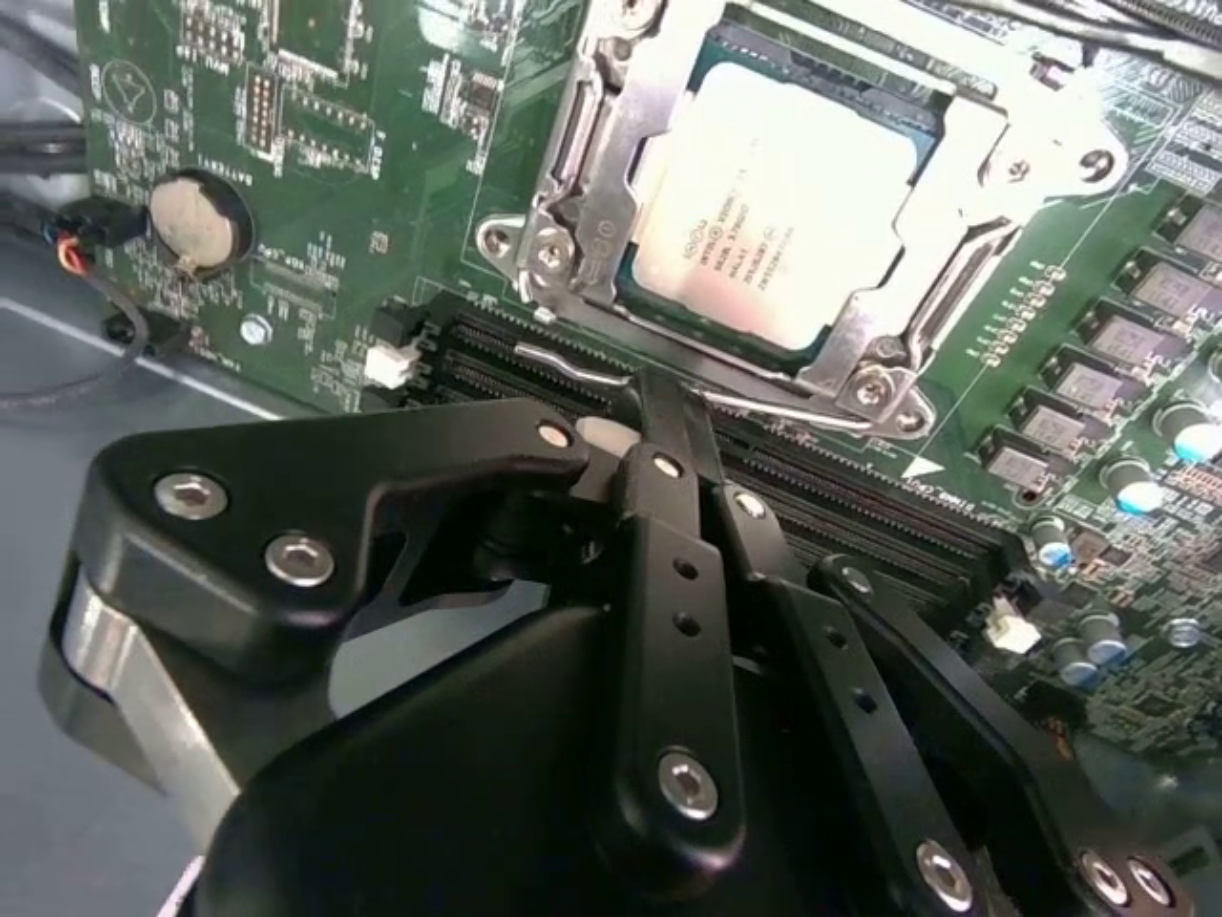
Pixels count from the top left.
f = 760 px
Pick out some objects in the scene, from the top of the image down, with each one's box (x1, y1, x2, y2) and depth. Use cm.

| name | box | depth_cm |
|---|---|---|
| green motherboard | [76, 0, 1222, 755] | 15.5 |
| silver screw | [239, 315, 273, 346] | 18.5 |
| cylindrical capacitor | [1153, 401, 1222, 462] | 14.1 |
| silver screw | [538, 422, 573, 449] | 11.2 |
| cylindrical capacitor | [1100, 457, 1163, 516] | 15.1 |
| silver screw | [155, 472, 227, 522] | 7.0 |
| cylindrical capacitor | [1029, 516, 1073, 569] | 16.2 |
| silver screw | [265, 535, 336, 588] | 6.9 |
| cylindrical capacitor | [1079, 613, 1128, 667] | 17.3 |
| silver screw | [1163, 617, 1203, 650] | 17.4 |
| cylindrical capacitor | [1052, 638, 1098, 686] | 17.8 |
| silver screw | [659, 751, 720, 821] | 6.3 |
| silver screw | [916, 841, 974, 913] | 6.6 |
| silver screw | [1081, 850, 1130, 906] | 7.8 |
| silver screw | [1128, 858, 1172, 907] | 8.0 |

